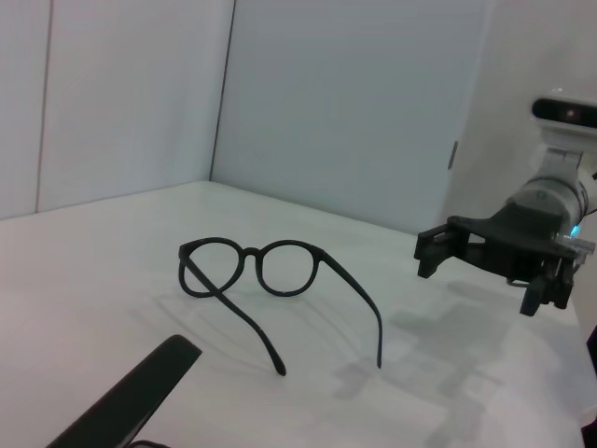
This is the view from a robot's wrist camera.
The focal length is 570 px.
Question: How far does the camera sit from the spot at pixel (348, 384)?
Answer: The depth is 0.412 m.

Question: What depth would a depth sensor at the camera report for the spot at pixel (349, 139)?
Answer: Its depth is about 0.912 m.

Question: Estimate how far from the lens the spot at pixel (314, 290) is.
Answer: Around 0.579 m.

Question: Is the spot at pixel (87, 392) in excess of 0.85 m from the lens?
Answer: no

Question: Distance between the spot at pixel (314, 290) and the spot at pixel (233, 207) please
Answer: Straight line: 0.310 m.

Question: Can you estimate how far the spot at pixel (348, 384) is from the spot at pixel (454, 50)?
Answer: They're about 0.598 m apart.

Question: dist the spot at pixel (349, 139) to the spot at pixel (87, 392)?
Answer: I get 0.652 m.

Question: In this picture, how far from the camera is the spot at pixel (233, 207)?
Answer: Somewhere near 0.853 m.

